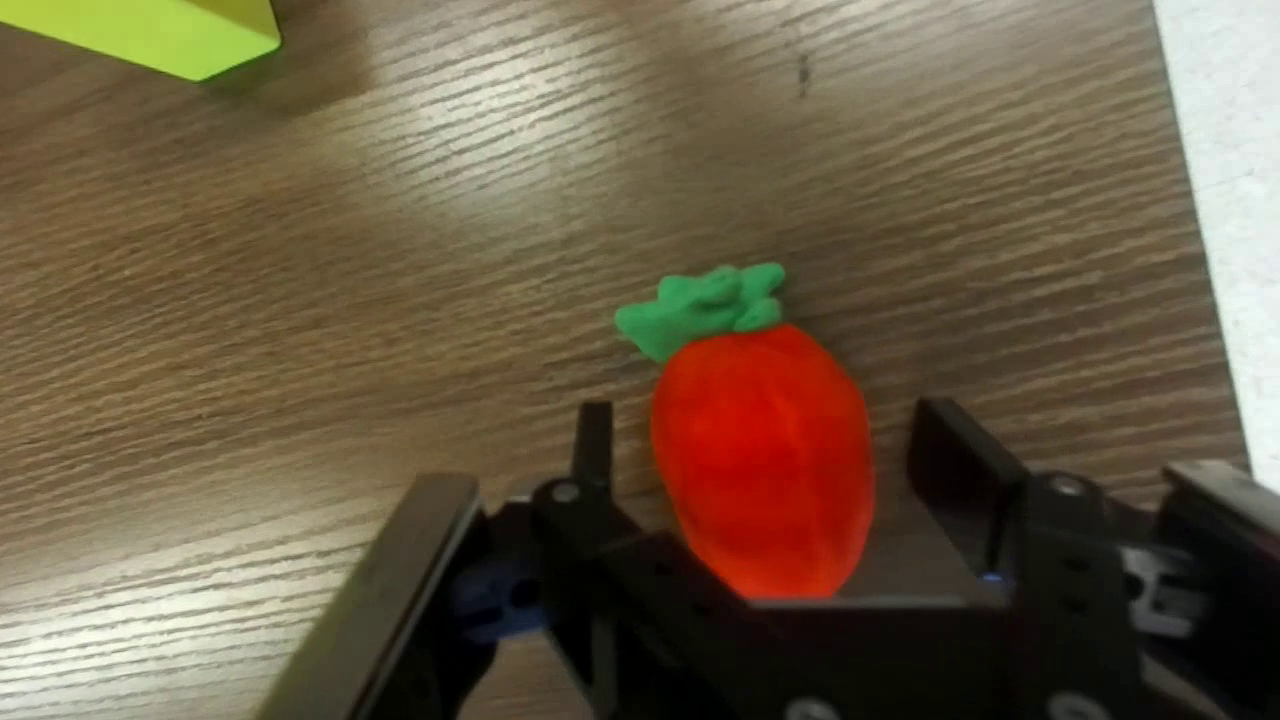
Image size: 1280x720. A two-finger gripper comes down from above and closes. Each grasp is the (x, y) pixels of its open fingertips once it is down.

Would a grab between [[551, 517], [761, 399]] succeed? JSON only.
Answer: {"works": false, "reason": "finger_hits_object"}

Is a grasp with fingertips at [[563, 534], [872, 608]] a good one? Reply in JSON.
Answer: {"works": false, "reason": "slips"}

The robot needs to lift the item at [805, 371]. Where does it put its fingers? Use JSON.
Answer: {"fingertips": [[626, 455], [899, 363]]}

